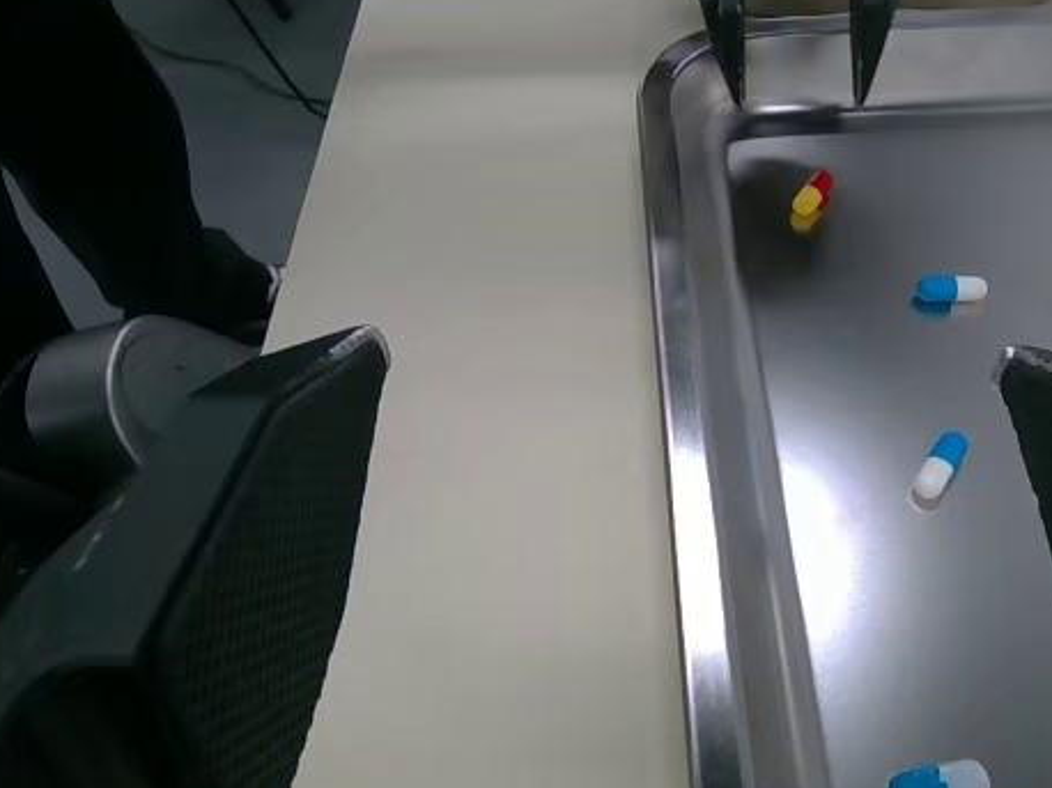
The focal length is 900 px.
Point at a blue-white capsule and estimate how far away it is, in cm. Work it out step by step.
Location: (940, 465)
Opposite edges: (920, 500), (959, 435)
Size in pixels = √((959 - 920)² + (500 - 435)²) = 76 px
Physical size ≈ 2.0 cm
Depth = focal length × physical size / size in pixels = 900 × 2.0 / 76 = 23.7 cm
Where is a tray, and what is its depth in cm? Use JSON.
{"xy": [873, 637], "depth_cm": 20.3}
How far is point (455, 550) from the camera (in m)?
0.222
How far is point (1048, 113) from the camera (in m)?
0.317
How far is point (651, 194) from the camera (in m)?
0.266
